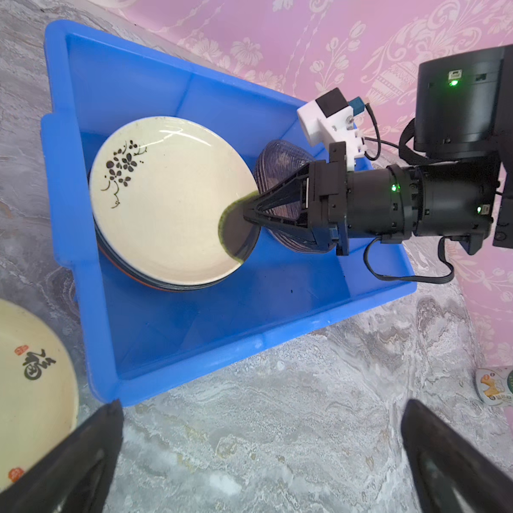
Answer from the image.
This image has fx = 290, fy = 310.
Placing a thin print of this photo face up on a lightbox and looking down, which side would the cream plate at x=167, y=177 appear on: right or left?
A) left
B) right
A
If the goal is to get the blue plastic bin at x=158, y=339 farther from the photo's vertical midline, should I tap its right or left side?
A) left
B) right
B
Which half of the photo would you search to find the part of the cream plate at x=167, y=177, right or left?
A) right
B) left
B
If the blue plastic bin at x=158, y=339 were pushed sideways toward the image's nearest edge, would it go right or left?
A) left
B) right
A
